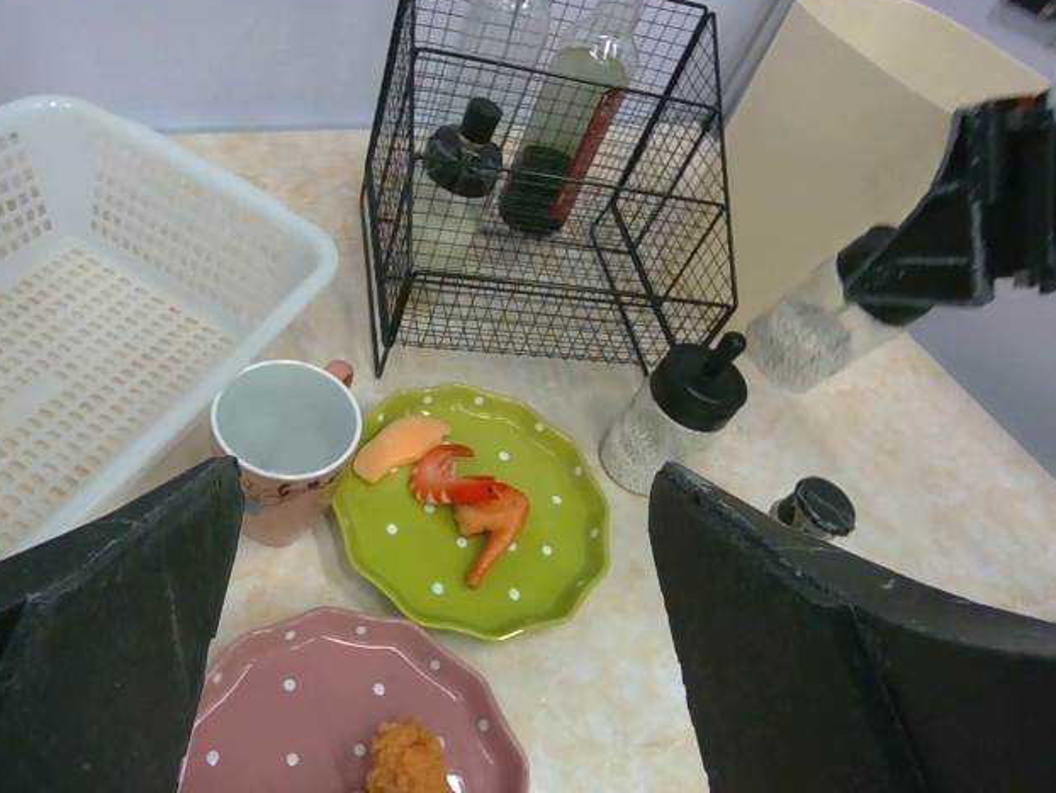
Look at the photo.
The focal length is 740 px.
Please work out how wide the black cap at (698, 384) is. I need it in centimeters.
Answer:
6.3
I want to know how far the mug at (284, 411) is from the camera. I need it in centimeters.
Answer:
44.5
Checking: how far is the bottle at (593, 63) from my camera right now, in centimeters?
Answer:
55.1
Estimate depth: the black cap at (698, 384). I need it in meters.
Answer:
0.492
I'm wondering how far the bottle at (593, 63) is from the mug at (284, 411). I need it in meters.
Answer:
0.350
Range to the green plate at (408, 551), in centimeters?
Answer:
47.5
